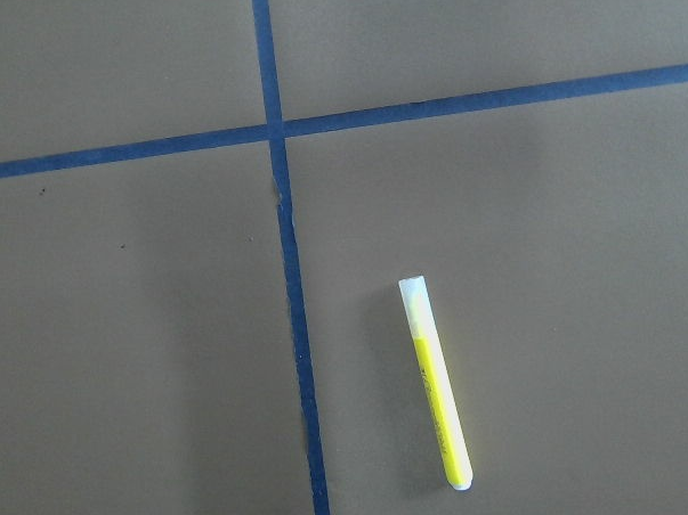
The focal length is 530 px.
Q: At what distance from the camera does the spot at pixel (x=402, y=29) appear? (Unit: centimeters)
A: That's 31.9 cm.
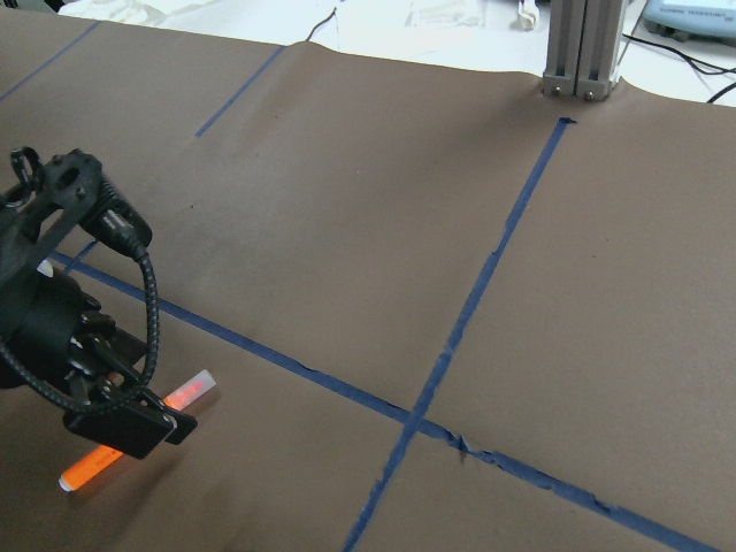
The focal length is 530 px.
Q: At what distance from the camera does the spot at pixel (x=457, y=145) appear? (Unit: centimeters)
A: That's 51.2 cm.
